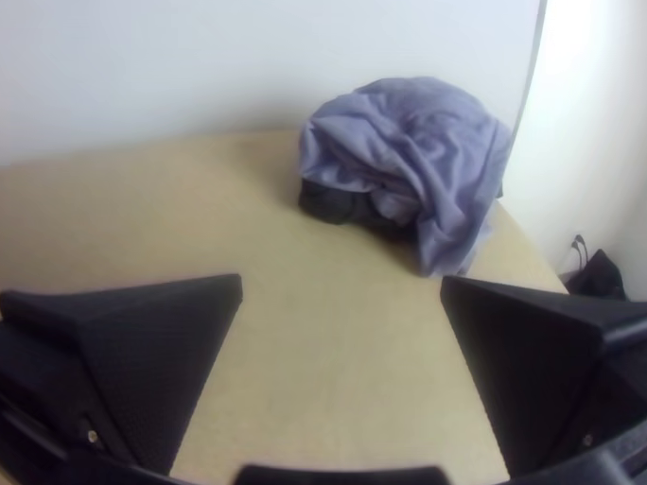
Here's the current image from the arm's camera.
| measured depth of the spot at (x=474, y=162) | 28.0 cm |
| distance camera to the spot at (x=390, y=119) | 30.4 cm |
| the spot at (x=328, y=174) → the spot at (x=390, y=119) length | 8.4 cm |
